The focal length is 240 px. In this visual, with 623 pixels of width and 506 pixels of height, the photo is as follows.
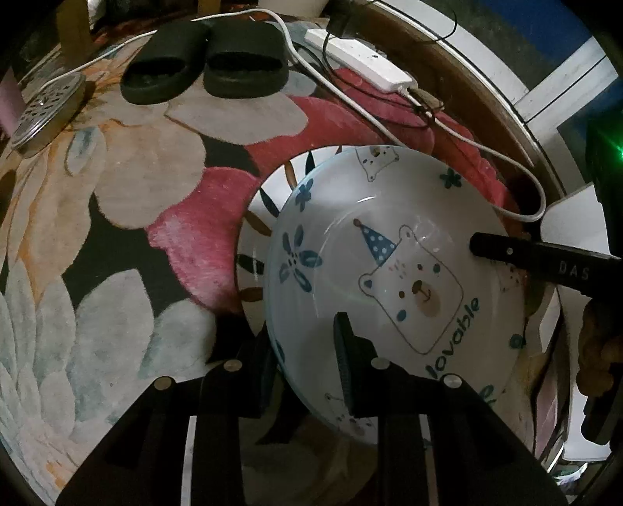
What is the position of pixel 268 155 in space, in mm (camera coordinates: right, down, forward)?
(-37, -91, 195)

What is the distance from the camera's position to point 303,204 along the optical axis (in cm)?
12.4

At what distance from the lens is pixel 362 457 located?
0.136m

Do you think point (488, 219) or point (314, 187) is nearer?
point (314, 187)

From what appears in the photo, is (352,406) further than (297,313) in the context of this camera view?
No

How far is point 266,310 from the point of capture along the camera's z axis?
0.095m

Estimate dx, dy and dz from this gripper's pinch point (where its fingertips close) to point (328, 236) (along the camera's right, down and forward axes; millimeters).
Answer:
(11, -48, 9)

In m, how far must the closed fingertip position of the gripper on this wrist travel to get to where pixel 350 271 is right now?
0.037

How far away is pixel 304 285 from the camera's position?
12.5 cm

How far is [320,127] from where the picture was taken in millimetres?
223

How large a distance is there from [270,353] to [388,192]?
0.127m

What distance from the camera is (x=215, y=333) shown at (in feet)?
0.474

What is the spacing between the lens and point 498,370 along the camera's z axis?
121 mm

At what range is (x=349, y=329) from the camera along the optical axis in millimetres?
101

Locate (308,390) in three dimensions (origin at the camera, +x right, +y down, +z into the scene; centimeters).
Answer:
(-0.1, 6.1, 9.9)

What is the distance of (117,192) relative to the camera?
146 millimetres

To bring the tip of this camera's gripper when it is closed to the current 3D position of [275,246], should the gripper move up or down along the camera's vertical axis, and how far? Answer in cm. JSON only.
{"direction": "up", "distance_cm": 4.0}

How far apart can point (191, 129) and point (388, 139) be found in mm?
214

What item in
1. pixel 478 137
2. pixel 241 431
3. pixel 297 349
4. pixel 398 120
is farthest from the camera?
pixel 478 137

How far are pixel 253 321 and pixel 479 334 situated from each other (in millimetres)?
161

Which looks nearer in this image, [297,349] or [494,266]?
[297,349]

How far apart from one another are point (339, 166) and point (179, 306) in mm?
137

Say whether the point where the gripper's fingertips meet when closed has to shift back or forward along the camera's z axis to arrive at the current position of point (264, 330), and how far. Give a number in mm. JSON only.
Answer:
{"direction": "back", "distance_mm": 31}

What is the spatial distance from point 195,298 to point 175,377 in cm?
5.7

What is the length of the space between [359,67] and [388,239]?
0.298 meters

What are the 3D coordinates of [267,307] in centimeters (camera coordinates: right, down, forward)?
(-1.7, 2.0, 9.5)

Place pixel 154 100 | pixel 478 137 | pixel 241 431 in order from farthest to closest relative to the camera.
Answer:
pixel 478 137 > pixel 154 100 > pixel 241 431
